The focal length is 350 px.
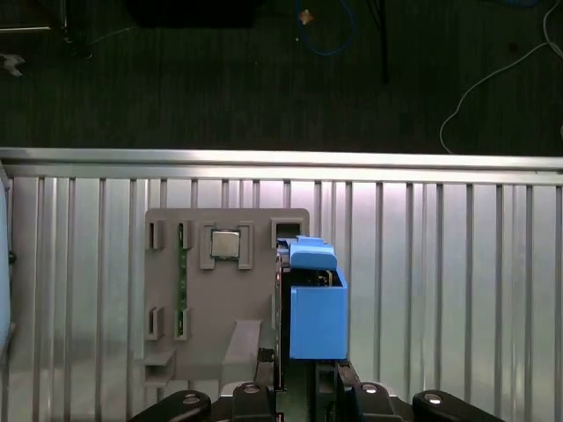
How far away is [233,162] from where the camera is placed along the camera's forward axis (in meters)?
0.45

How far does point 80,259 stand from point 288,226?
0.882 ft

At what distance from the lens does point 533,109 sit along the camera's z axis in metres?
1.28

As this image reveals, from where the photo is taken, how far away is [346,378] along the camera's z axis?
0.390ft

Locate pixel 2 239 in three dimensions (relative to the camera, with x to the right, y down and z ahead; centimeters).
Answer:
(-32.4, 2.9, 39.9)

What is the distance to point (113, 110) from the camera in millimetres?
1257

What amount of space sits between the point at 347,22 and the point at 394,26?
175 millimetres

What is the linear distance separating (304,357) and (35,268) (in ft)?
1.49

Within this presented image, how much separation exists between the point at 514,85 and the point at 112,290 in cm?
148.9

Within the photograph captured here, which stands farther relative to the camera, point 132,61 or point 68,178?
point 132,61

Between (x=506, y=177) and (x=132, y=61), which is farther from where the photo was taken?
(x=132, y=61)

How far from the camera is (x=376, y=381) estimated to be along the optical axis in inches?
17.46

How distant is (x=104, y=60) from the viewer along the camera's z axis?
1260mm

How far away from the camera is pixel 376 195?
450 mm

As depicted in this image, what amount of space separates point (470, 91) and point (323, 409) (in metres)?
1.45

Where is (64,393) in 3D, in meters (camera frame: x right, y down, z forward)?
(-0.277, 0.228, 0.439)

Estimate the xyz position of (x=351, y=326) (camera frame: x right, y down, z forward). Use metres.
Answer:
(0.089, 0.143, 0.445)

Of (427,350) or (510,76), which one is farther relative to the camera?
(510,76)

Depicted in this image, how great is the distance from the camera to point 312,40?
126.4cm

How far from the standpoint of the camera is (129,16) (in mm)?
1262

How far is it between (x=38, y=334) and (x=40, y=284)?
6.4cm
